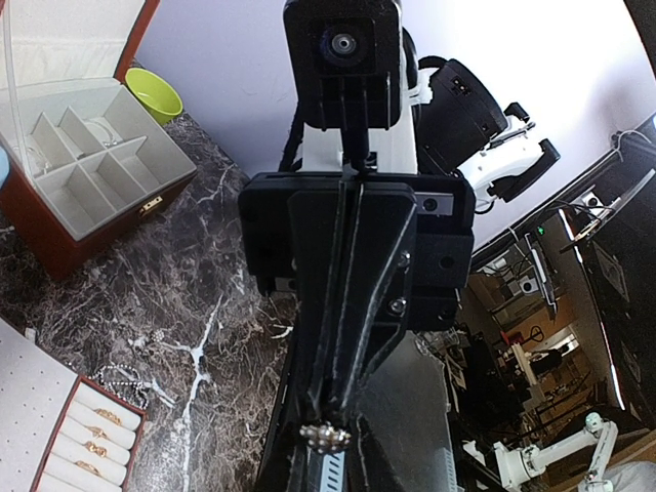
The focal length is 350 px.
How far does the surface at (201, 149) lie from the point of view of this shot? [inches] 23.2 in
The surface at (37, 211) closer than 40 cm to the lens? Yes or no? yes
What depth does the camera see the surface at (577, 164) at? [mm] 644 mm
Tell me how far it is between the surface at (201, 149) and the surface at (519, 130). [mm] 506 mm
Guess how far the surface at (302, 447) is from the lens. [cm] 7.5 cm
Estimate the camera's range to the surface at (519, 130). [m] 0.351 m
